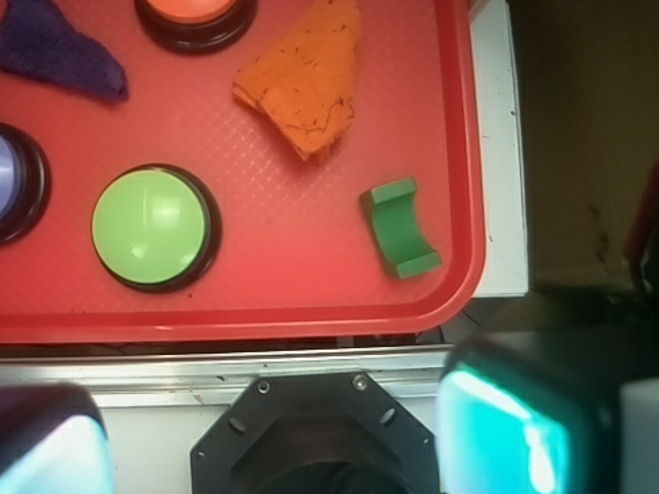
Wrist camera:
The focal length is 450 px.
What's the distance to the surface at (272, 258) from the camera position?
The depth is 30.2 cm.
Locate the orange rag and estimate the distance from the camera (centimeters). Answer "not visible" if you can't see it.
(308, 91), 27.1 cm
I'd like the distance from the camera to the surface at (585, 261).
34.3 cm from the camera.
